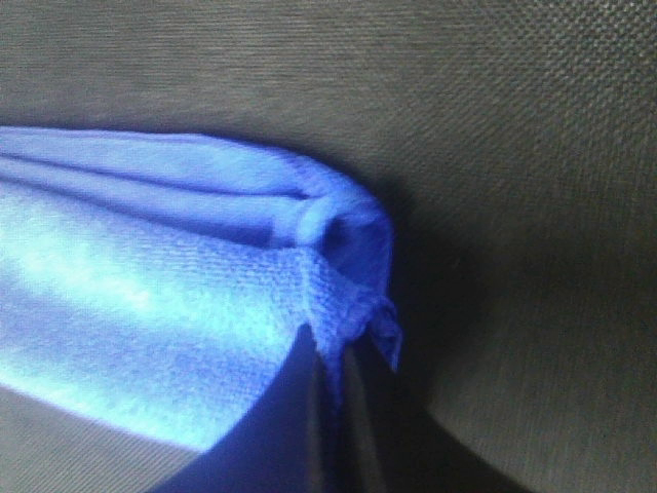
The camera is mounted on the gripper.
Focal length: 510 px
Which object has the greater depth, pixel (450, 469) or pixel (496, 192)?

pixel (496, 192)

I'm checking: pixel (465, 330) further than 5.8 centimeters from the camera? Reply YES or NO.

YES

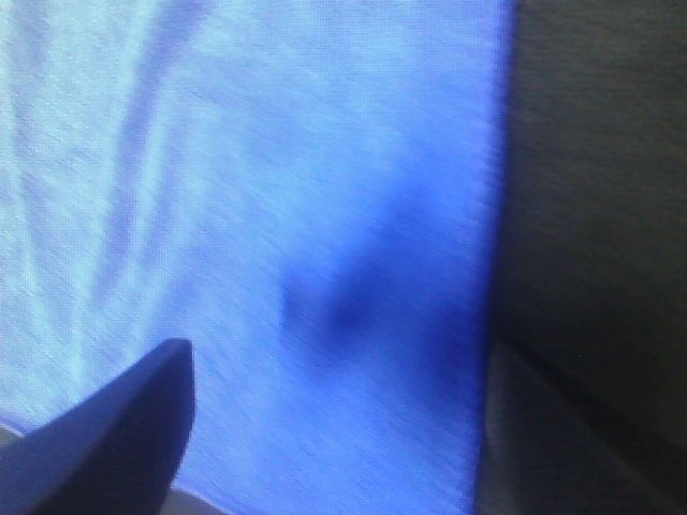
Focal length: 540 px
Which object has the greater depth, pixel (421, 368) or pixel (545, 494)?

pixel (421, 368)

I'm checking: pixel (59, 261) further than 30 centimeters from the camera? Reply YES or NO.

NO

